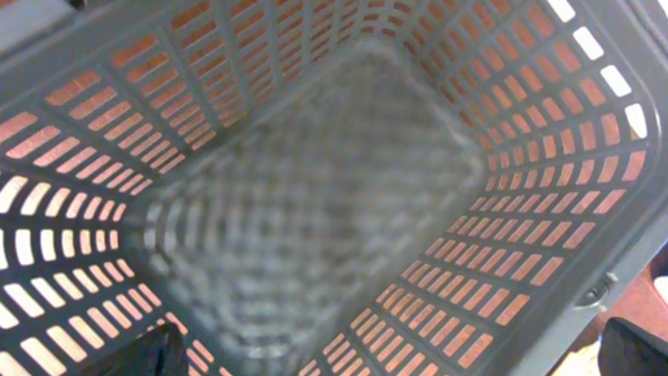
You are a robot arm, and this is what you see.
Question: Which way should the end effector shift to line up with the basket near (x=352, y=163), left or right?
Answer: left

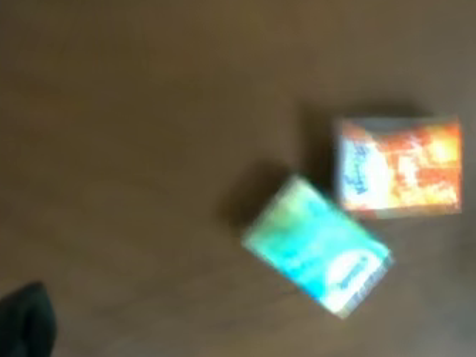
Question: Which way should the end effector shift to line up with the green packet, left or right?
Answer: right

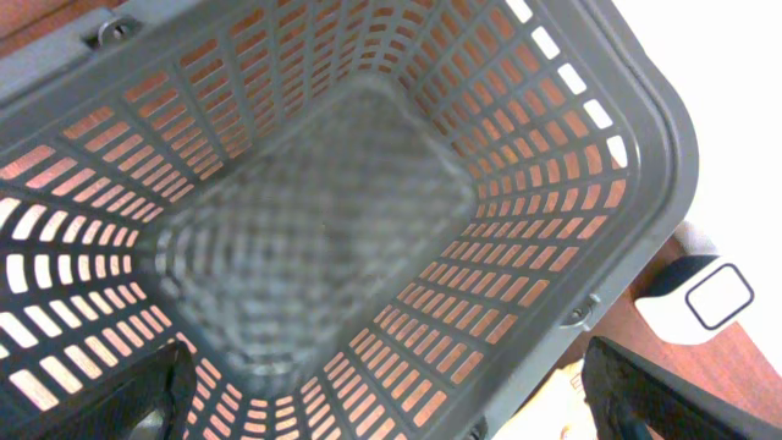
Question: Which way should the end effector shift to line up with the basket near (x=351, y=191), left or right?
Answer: left

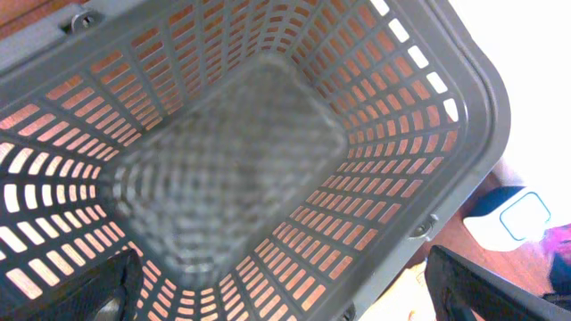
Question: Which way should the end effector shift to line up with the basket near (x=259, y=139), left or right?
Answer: left

